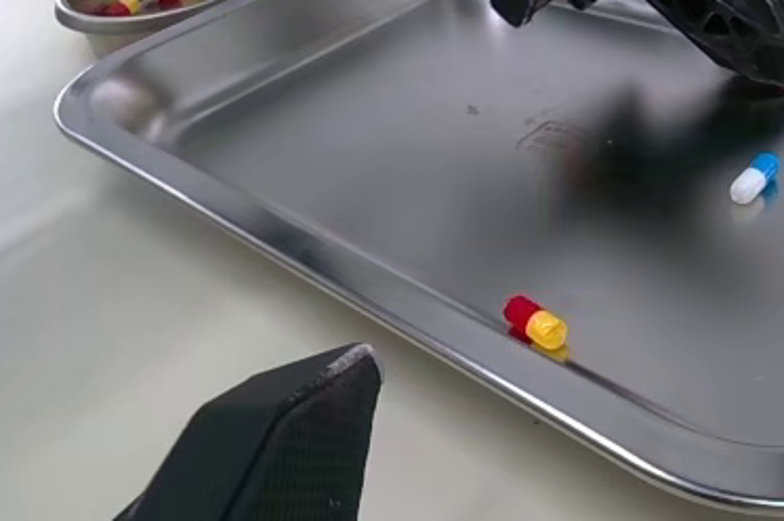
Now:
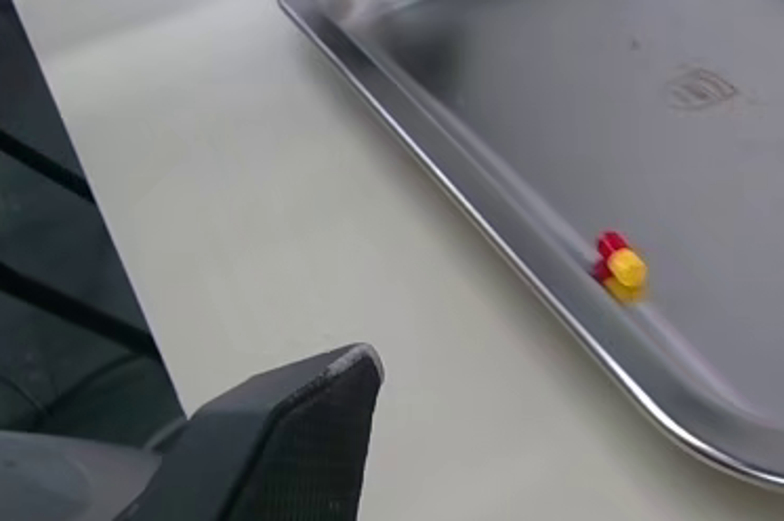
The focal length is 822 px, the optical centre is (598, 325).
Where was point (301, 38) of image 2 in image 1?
[99, 164]
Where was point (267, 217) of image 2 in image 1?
[103, 367]
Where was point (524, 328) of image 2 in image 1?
[447, 419]
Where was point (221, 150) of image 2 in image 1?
[24, 305]
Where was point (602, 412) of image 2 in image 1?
[563, 488]
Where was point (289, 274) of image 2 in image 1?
[147, 425]
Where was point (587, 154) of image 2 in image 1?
[457, 225]
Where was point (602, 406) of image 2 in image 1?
[560, 481]
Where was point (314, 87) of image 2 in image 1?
[122, 215]
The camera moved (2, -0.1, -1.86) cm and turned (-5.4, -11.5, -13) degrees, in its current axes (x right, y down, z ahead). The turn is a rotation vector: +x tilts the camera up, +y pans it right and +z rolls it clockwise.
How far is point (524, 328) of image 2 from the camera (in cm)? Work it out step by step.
Same point in image 1: (447, 419)
Lens distortion: small
Corrected for the turn = (447, 419) rotated by (5.4, 11.5, 13) degrees = (605, 323)
Disparity in x = 605 - 524 = 81 px
Pixels from centre = 605 - 598 = 7 px
Depth = (focal length * move right - pixels from centre * move ahead) / disparity = (822 * 2 - 7 * (-1.86)) / 81 = (1644 - (-13.02)) / 81 = 1657.02 / 81 = 20.5 cm
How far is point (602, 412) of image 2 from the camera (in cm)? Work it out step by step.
Same point in image 1: (563, 488)
Lens distortion: small
Corrected for the turn = (563, 488) rotated by (5.4, 11.5, 13) degrees = (700, 417)
Disparity in x = 700 - 602 = 98 px
Pixels from centre = 700 - 598 = 102 px
Depth = (focal length * move right - pixels from centre * move ahead) / disparity = (822 * 2 - 102 * (-1.86)) / 98 = (1644 - (-189.72)) / 98 = 1833.72 / 98 = 18.7 cm
